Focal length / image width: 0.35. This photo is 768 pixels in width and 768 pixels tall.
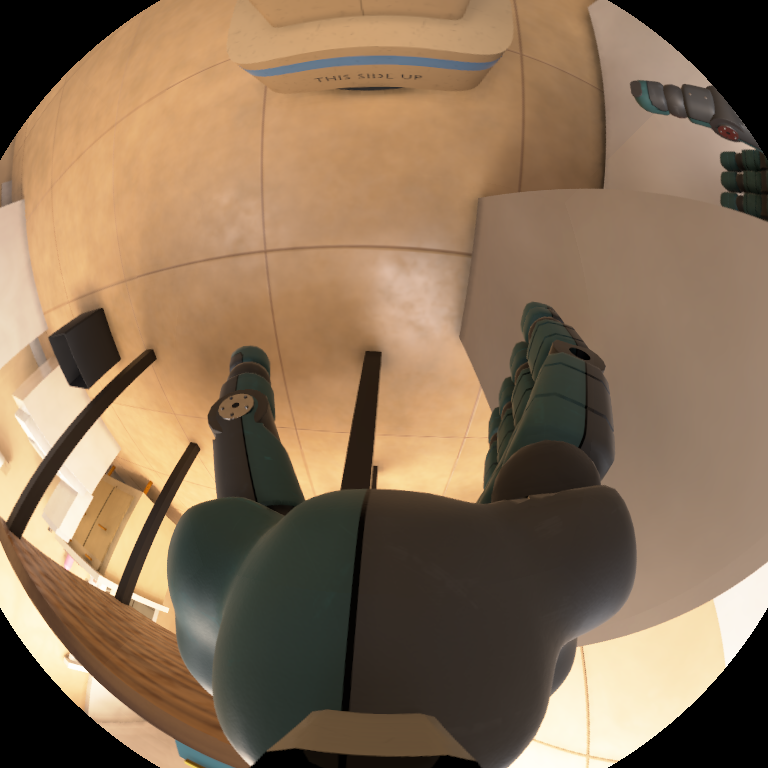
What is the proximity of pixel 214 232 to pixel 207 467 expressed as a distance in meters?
1.130

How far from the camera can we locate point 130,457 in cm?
123.0

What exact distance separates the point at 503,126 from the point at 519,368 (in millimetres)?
636

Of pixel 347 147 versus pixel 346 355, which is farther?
pixel 346 355

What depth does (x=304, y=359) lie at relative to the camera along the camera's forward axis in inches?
29.22

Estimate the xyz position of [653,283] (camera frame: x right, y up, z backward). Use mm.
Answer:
(191, 71, -111)

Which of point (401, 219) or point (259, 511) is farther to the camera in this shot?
point (401, 219)

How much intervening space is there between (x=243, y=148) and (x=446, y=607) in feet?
2.535

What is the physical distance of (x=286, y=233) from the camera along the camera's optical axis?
21.16 inches

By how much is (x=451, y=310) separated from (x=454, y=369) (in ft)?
0.585

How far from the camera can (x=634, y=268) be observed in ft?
0.417

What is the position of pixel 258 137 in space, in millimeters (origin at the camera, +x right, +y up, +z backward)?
(-292, 574, -385)

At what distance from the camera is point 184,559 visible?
0.110 ft

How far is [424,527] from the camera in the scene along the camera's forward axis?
0.094 ft

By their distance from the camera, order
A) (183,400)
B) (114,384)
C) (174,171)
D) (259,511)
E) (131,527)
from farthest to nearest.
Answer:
(131,527) → (183,400) → (114,384) → (174,171) → (259,511)

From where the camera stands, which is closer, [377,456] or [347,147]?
[347,147]

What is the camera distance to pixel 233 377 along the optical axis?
0.134 m

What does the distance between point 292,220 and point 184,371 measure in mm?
663

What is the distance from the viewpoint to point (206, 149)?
0.380m

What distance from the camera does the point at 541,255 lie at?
26.8 centimetres

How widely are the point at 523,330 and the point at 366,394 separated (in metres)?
0.442

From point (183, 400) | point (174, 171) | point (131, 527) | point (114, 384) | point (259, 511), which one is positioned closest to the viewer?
point (259, 511)

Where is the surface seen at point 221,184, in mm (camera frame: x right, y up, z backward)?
(-403, 495, -446)
